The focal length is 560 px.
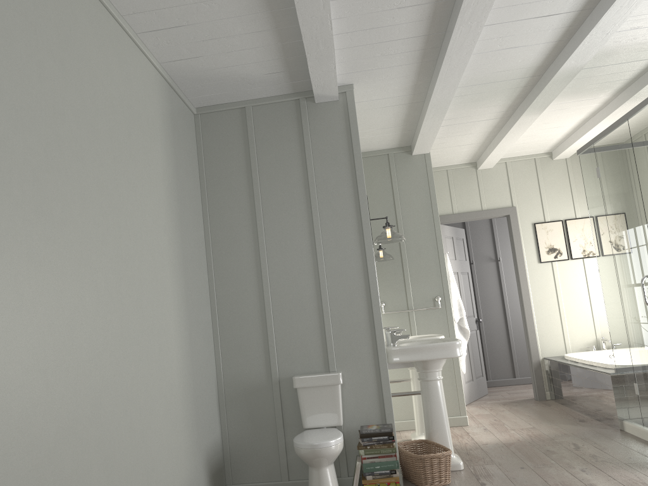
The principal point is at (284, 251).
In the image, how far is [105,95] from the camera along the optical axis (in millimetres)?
2582

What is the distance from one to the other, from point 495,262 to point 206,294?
514 centimetres

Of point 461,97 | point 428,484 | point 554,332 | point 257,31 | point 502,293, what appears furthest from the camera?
point 502,293

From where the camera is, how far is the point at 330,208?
3936 mm

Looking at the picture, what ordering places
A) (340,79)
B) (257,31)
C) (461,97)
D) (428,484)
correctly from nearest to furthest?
(257,31), (428,484), (340,79), (461,97)

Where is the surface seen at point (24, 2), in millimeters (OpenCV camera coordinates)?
(-916, -881, 1974)

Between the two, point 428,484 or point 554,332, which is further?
point 554,332

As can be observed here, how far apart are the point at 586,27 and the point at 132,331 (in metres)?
3.18

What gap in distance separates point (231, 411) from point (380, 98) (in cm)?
259

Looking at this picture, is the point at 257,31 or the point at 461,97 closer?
the point at 257,31

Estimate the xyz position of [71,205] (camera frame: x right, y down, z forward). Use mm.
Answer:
(-814, -177, 2136)

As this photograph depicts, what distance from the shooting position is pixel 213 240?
4.02m

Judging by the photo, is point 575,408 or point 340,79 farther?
point 575,408

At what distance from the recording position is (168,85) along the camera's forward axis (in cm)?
359

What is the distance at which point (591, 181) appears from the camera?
15.2 ft

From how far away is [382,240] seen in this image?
387 cm

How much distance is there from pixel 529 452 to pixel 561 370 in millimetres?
1876

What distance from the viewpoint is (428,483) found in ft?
11.8

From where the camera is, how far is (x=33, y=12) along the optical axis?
79.6 inches

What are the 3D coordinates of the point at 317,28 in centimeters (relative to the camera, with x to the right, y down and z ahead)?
(18, -120, 299)

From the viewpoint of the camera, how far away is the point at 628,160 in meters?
4.01

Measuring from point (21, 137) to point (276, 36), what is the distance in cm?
181

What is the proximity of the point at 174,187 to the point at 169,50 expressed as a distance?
803mm
